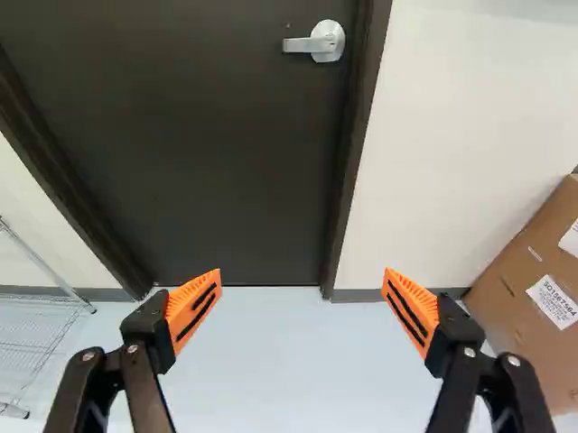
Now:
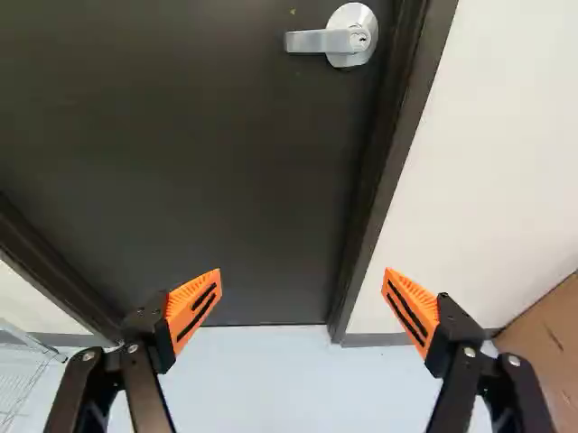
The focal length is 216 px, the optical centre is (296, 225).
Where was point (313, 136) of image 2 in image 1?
[304, 113]
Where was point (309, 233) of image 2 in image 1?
[302, 195]
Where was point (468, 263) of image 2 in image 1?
[429, 220]
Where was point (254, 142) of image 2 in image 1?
[260, 118]
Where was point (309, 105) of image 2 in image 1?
[300, 89]
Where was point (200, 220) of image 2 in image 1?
[217, 183]
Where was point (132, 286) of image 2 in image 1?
[157, 245]
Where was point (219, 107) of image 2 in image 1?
[236, 91]
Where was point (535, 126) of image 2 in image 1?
[461, 103]
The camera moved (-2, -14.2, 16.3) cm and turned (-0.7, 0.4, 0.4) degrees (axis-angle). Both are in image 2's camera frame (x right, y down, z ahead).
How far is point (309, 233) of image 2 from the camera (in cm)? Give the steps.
Same point in image 1: (302, 195)
Lens distortion: small
With the camera's turn undone = (302, 195) rotated by (0.7, -0.4, -0.4) degrees = (300, 192)
Disparity in y = 192 - 233 = -41 px
Pixels from centre = 192 - 225 = -33 px
Depth = (focal length · move down - pixels from centre · move ahead) / disparity = (216 · (-14.2) - (-33) · 16.3) / (-41) = (-3067.2 - (-537.9)) / (-41) = -2529.3 / (-41) = 61.7 cm
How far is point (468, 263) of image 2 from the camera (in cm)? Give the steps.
Same point in image 1: (429, 220)
Lens distortion: small
With the camera's turn undone = (429, 220) rotated by (0.7, -0.4, -0.4) degrees = (427, 216)
Disparity in y = 216 - 263 = -47 px
Pixels from centre = 216 - 225 = -9 px
Depth = (focal length · move down - pixels from centre · move ahead) / disparity = (216 · (-14.2) - (-9) · 16.3) / (-47) = (-3067.2 - (-146.7)) / (-47) = -2920.5 / (-47) = 62.1 cm
